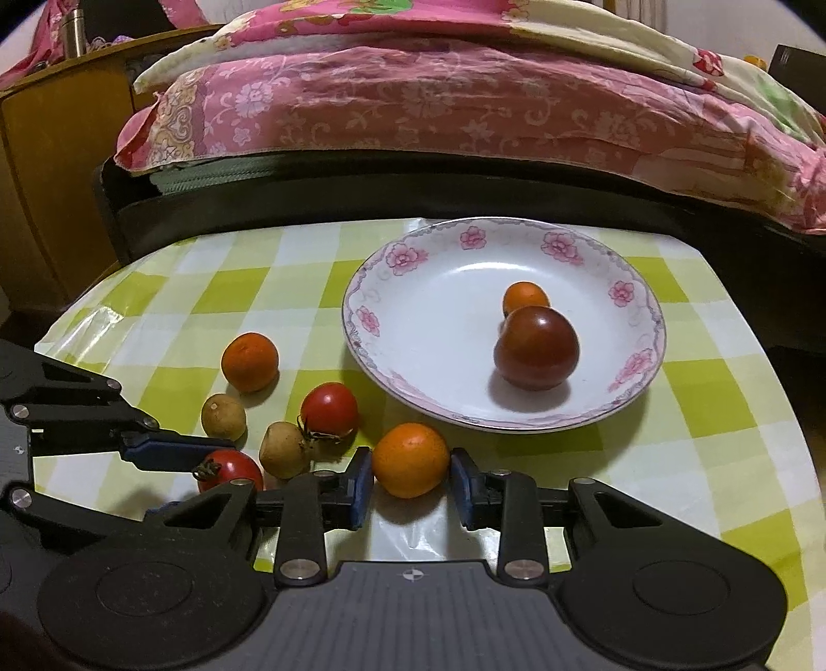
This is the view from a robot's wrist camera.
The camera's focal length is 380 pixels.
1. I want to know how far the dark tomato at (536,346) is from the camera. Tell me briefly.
Approximately 16.9 cm.
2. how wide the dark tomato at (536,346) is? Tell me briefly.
Something like 4.0 cm.
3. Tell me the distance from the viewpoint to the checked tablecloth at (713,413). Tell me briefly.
17.1 cm from the camera.
